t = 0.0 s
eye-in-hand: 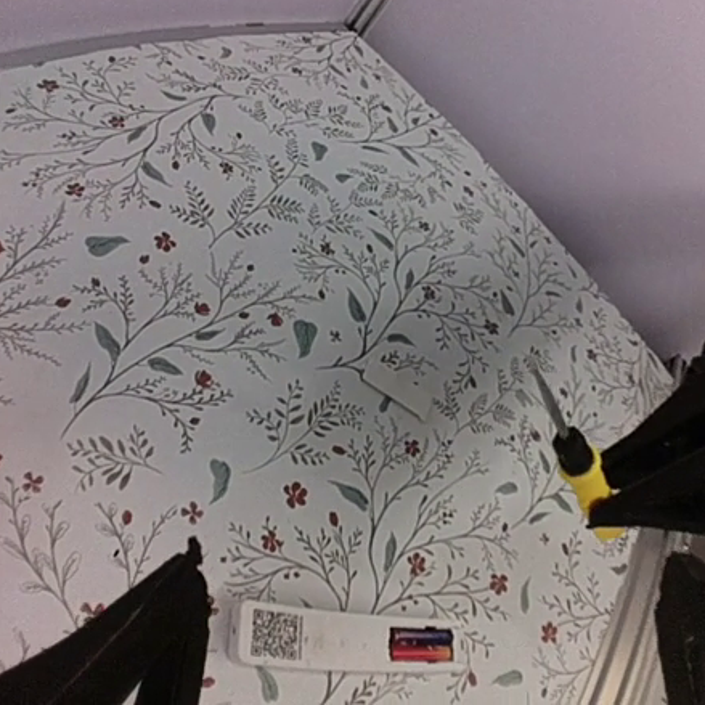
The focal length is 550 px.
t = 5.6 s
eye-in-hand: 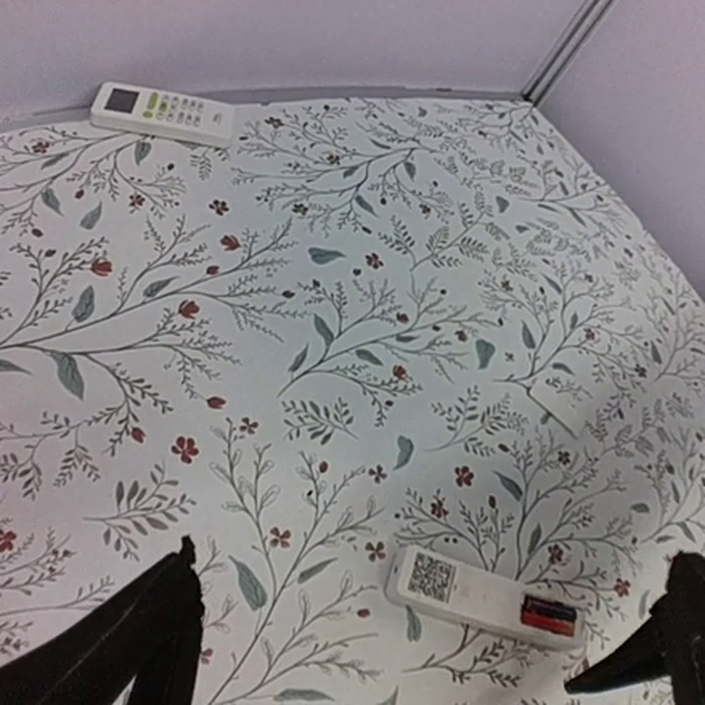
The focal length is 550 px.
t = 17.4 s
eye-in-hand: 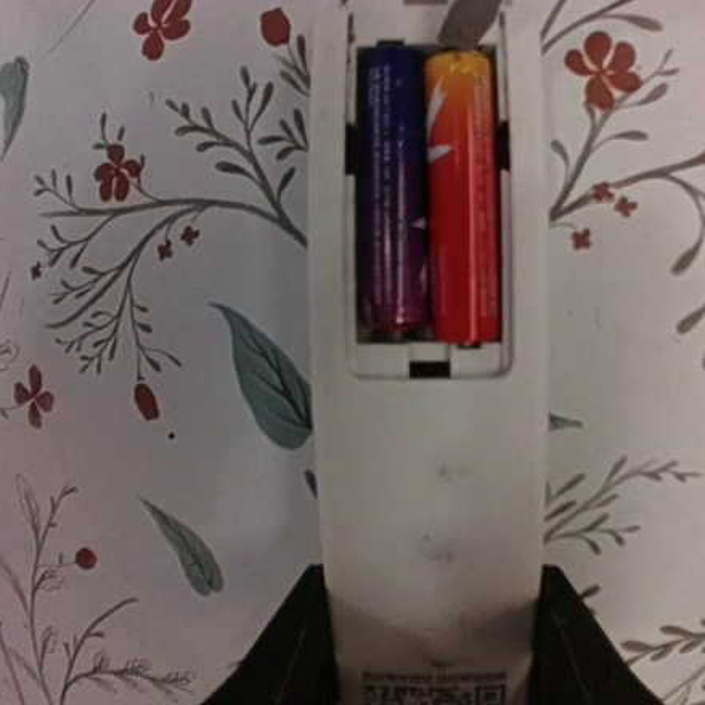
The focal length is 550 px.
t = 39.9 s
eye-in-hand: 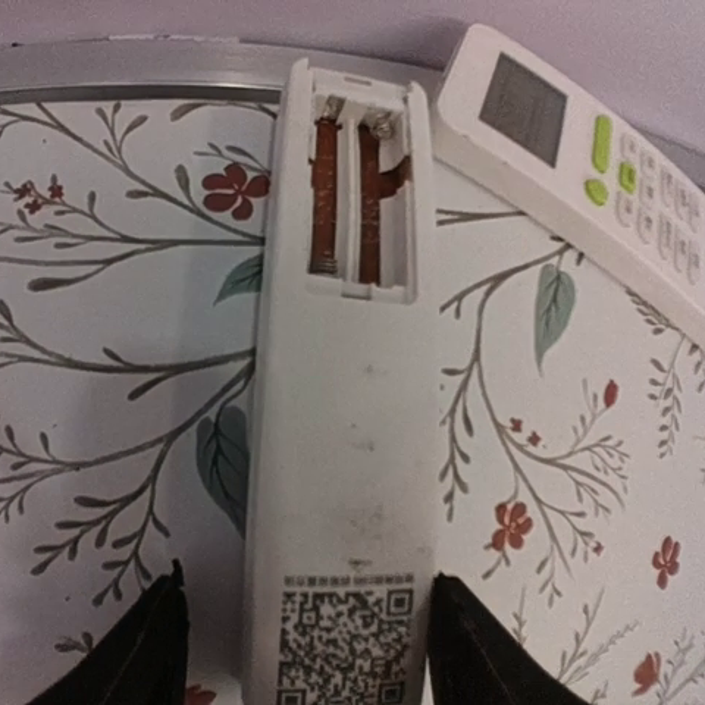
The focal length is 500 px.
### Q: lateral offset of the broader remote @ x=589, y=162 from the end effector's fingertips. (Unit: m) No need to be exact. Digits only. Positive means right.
0.09

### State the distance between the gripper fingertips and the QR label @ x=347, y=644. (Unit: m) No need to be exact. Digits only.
0.02

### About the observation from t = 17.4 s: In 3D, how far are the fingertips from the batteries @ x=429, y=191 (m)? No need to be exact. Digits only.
0.07

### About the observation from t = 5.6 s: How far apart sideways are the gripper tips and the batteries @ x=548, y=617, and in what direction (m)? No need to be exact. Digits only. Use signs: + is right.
0.08

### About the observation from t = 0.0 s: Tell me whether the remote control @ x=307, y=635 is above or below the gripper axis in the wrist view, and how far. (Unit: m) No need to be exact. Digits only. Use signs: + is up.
-0.18

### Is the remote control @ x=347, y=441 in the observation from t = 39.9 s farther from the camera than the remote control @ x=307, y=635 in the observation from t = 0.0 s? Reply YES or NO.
NO

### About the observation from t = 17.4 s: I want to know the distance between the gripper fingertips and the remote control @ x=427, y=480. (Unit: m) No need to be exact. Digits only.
0.03

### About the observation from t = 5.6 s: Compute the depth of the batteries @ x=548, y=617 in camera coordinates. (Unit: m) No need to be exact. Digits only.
0.33

